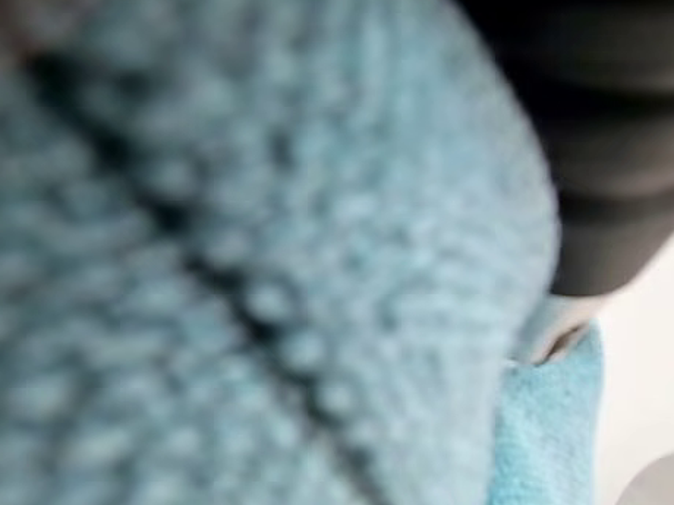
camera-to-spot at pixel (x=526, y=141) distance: 6.6 cm
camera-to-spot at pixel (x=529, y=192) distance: 6.2 cm
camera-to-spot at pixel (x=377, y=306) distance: 4.9 cm
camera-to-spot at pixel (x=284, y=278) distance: 4.4 cm
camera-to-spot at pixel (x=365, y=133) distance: 4.4 cm
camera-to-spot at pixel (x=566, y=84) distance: 7.8 cm
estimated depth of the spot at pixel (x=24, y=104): 5.2 cm
